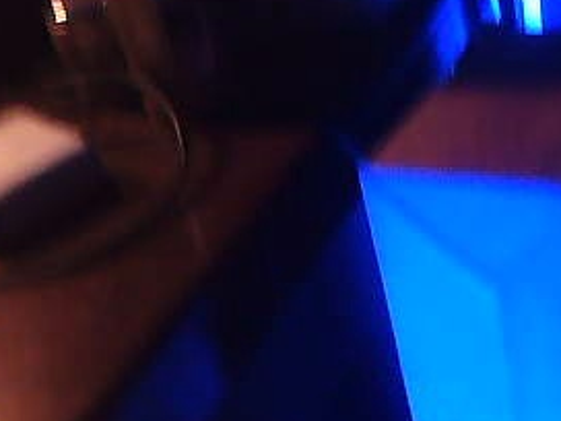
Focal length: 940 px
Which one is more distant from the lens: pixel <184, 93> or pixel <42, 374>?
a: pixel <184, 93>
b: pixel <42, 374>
a
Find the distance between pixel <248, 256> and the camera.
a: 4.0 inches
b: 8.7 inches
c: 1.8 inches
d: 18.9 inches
d
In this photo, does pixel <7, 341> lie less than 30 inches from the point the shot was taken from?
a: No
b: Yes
b
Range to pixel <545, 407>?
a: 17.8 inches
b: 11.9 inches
a
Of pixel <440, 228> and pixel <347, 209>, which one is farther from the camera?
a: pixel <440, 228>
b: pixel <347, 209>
b
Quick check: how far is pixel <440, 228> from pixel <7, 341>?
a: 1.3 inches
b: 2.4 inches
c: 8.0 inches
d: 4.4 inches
c
